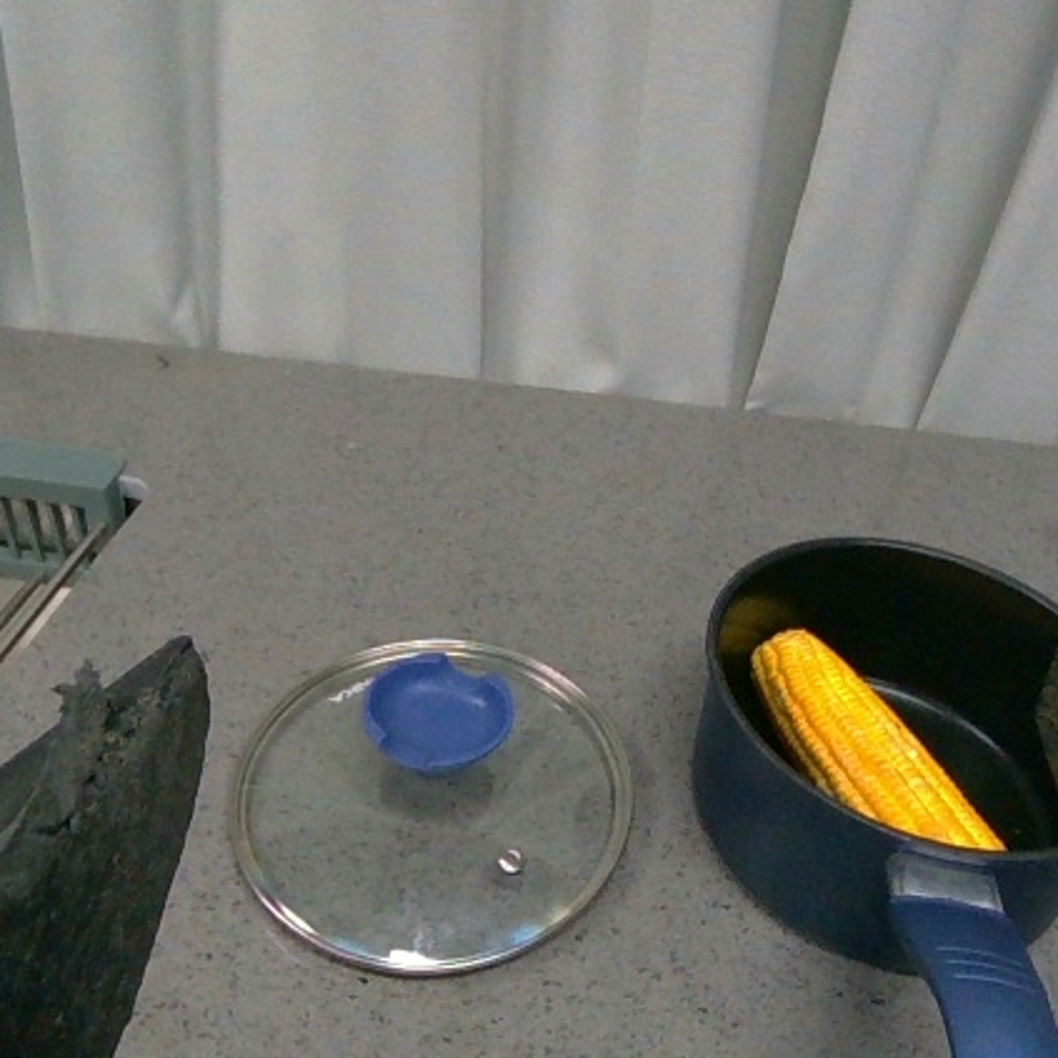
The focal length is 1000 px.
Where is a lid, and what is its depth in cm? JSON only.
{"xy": [406, 864], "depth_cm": 39.3}
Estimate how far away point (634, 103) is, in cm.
62.2
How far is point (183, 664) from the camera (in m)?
0.09
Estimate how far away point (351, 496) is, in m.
0.61
